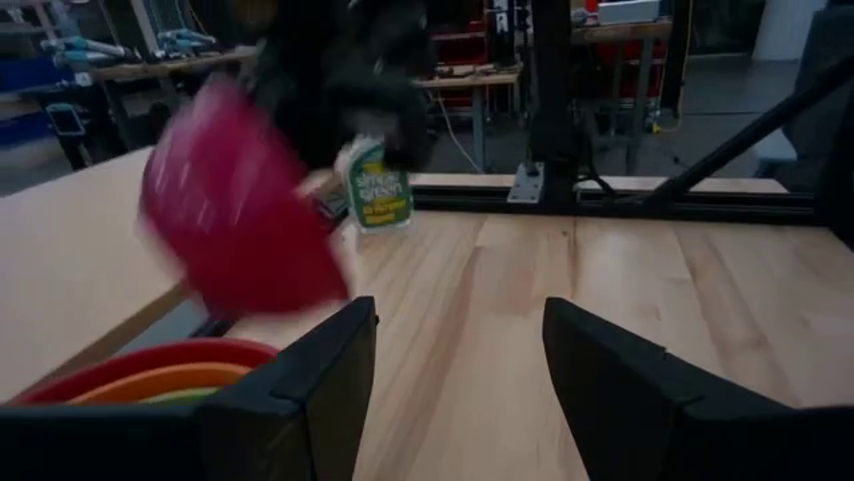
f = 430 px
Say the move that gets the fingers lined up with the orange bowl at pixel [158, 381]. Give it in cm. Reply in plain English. To center the orange bowl at pixel [158, 381] on the tool axis, the gripper moves 21.1 centimetres to the left and 14.7 centimetres down.
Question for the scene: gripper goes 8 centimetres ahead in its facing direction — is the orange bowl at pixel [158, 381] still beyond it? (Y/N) Y.
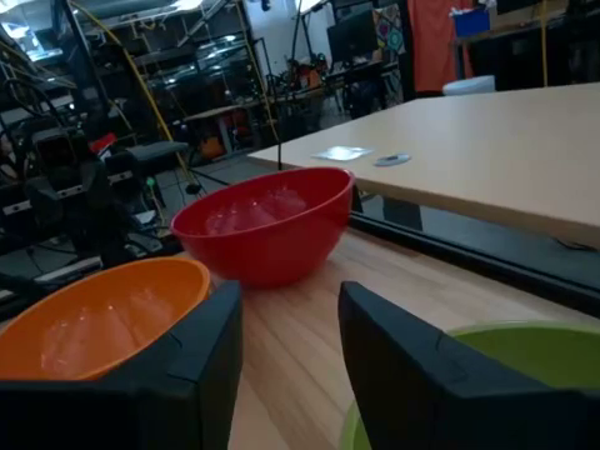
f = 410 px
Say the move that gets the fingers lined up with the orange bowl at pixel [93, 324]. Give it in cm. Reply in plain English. To center the orange bowl at pixel [93, 324] on the tool axis, the gripper moves 18.4 centimetres to the left and 20.2 centimetres down.
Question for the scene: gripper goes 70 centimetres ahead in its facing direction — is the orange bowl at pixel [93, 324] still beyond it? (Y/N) N.
